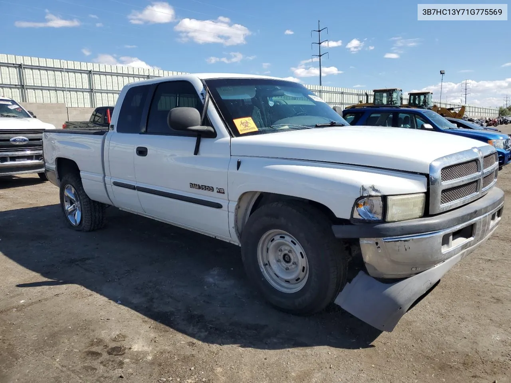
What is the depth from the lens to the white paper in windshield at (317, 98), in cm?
451.6
